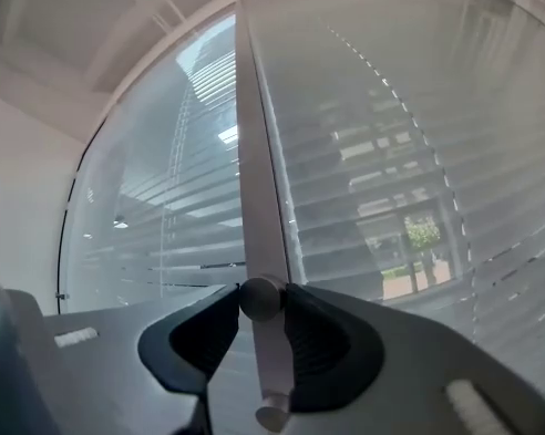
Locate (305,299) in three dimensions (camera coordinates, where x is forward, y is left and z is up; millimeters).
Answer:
(85, -18, -44)

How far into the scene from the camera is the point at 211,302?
78mm

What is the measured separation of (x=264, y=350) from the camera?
10.8 cm

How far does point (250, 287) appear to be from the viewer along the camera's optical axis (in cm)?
10.6

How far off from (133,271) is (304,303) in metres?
0.318

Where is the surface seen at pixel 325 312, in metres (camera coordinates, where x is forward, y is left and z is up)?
(0.071, -0.024, -0.044)

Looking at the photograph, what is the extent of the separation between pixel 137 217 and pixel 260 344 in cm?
30.5

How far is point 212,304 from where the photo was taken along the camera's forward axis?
0.252ft

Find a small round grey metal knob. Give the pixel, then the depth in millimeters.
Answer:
[263,298], 105 millimeters

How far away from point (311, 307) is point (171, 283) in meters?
0.207

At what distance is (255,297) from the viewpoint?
0.345 feet

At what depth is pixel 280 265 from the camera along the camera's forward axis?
0.118m

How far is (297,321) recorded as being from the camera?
0.091 meters

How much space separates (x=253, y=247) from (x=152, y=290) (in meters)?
0.217

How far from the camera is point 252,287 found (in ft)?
0.347
